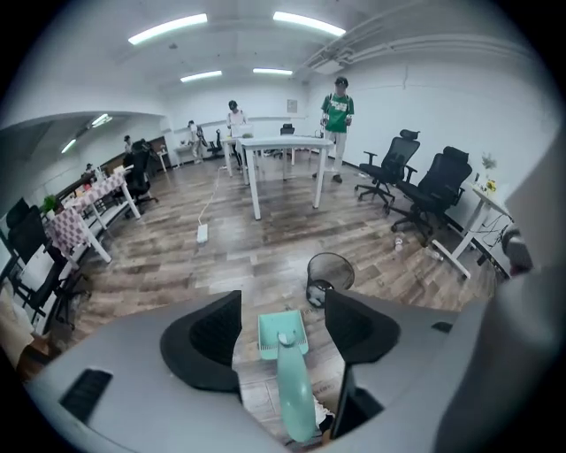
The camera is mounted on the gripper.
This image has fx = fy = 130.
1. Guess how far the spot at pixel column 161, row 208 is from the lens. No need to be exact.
The depth of the spot at pixel column 161, row 208 is 1.7m.
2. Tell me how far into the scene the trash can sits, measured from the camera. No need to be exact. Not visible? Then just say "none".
Looking through the camera, the trash can is about 0.8m away.
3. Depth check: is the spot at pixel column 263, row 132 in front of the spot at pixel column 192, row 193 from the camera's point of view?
no
